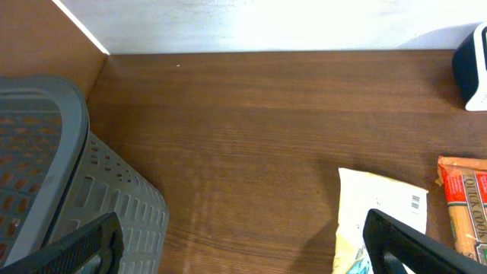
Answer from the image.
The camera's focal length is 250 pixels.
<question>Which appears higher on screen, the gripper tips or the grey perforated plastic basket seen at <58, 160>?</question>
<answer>the grey perforated plastic basket seen at <58, 160></answer>
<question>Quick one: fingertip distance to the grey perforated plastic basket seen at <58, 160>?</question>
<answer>roughly 149 millimeters</answer>
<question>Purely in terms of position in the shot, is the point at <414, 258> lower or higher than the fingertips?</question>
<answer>lower</answer>
